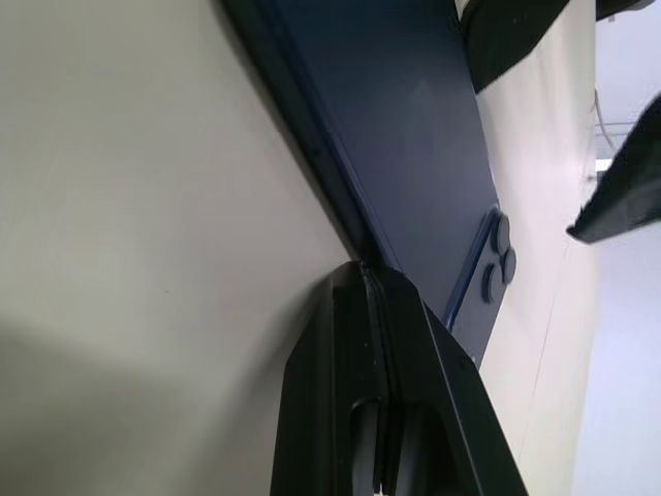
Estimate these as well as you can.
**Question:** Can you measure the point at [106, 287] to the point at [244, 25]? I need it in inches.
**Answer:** 1.9 inches

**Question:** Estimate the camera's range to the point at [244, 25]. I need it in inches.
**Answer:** 2.6 inches

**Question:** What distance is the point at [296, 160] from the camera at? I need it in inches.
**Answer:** 3.1 inches

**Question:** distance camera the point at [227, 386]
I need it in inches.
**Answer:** 3.0 inches

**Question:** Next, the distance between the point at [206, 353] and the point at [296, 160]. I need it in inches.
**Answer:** 1.6 inches

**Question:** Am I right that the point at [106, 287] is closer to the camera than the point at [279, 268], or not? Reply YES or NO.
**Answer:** YES

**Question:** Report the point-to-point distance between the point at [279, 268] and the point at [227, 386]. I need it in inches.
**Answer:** 1.0 inches

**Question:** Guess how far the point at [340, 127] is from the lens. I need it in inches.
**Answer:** 3.0 inches

